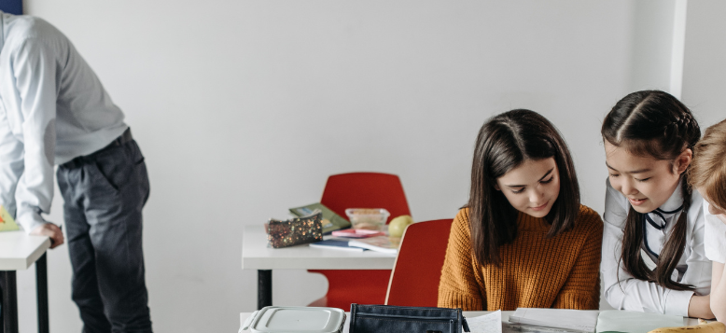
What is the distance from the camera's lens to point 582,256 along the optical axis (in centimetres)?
182

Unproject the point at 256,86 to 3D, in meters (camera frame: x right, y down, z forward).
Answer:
(-0.47, -0.35, 3.34)

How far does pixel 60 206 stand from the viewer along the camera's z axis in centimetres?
336

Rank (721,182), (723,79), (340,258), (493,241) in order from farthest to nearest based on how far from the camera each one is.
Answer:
1. (723,79)
2. (340,258)
3. (493,241)
4. (721,182)

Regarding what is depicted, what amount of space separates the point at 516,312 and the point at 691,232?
0.52 m

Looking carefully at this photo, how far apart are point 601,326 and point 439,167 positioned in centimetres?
196

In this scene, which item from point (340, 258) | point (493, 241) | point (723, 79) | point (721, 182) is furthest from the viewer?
point (723, 79)

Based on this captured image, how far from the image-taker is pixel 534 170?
1719 mm

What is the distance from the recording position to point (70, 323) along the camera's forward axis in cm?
334

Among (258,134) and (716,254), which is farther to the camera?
(258,134)

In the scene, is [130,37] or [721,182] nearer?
[721,182]

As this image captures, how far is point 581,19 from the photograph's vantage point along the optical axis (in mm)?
3435

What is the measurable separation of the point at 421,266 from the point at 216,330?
171 centimetres

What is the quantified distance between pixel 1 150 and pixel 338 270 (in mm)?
1260

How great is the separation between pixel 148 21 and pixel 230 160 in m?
0.69

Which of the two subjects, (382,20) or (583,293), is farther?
(382,20)

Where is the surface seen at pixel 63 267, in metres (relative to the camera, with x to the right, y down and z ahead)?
(-1.33, 0.45, 3.31)

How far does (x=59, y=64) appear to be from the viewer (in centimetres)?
239

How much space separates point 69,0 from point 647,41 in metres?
2.50

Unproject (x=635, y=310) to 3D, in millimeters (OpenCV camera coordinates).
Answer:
(643, 340, 1809)

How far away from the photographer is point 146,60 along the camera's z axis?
3.27 meters

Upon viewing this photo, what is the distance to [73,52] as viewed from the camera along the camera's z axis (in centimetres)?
244

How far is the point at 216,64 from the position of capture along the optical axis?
10.8ft
